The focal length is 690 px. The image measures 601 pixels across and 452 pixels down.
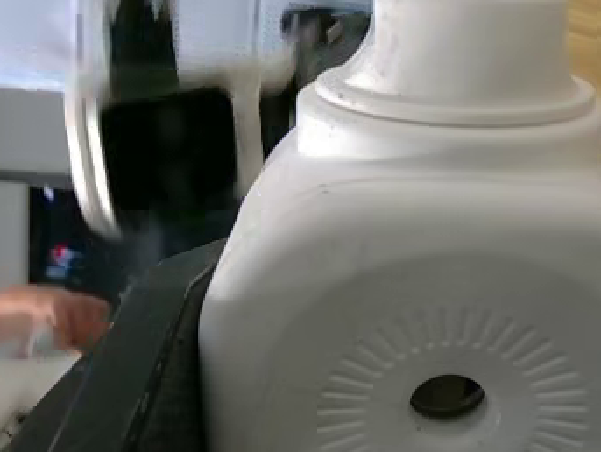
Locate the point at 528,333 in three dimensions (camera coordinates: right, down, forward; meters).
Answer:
(0.024, 0.011, 0.071)

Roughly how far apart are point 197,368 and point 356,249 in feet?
0.078

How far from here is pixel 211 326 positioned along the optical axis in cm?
7.4

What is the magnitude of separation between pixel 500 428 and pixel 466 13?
0.046 metres

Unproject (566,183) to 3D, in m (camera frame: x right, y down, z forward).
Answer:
(0.027, -0.004, 0.068)

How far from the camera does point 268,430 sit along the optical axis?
0.076 m

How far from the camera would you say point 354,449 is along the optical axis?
0.078m

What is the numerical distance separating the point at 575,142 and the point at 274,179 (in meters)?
0.034

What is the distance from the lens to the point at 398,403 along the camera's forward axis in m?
0.077

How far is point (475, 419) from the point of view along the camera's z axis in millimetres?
79

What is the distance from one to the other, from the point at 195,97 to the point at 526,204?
0.473ft

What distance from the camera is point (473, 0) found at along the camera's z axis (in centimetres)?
6.7

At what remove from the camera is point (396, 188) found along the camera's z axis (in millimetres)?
68

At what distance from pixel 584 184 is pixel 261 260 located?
3.4 centimetres

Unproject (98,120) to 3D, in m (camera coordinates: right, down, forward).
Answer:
(-0.053, -0.028, 0.185)

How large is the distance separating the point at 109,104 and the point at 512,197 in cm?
14.3

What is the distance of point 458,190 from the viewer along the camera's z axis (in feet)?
0.221

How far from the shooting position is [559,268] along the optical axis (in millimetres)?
66
